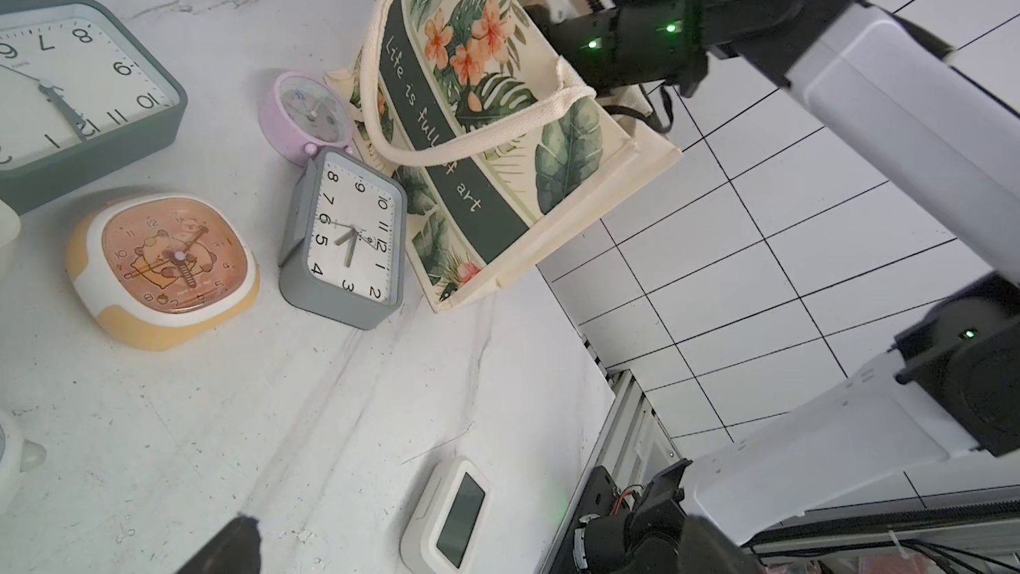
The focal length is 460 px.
(1) For my lab report, what is the width of the grey square analogue alarm clock at [342, 243]?
1) 10.8 cm 2) 5.3 cm 3) 22.1 cm
Solution: 1)
(2) Can you measure the grey square analogue alarm clock at [342, 243] to the canvas bag at [483, 124]?
1) 25.6 cm 2) 15.3 cm 3) 9.1 cm 4) 5.5 cm
Solution: 2)
(3) Need depth of the canvas bag at [483, 124] from the camera.
1) 38.5 cm 2) 18.6 cm
Solution: 1)
